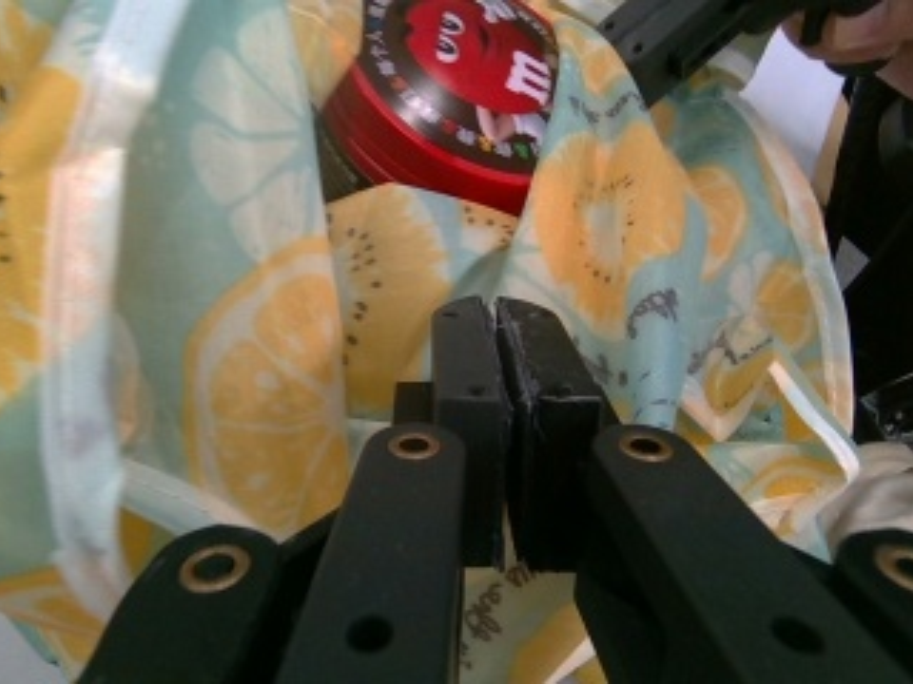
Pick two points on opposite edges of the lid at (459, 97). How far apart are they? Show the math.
True size ≈ 4.0 cm
Endpoints: (344, 76), (549, 114)
Apparent size = √((549 − 344)² + (114 − 76)²) = 208 px
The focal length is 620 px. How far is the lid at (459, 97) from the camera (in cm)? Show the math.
Distance from the camera = focal length × true size ÷ apparent size = 620 × 4.0 ÷ 208 = 11.9 cm
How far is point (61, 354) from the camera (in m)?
0.074
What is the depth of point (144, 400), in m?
0.089
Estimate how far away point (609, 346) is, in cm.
11.6
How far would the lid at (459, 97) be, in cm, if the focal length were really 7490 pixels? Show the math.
Distance from the camera = focal length × true size ÷ apparent size = 7490 × 4.0 ÷ 208 = 144.0 cm
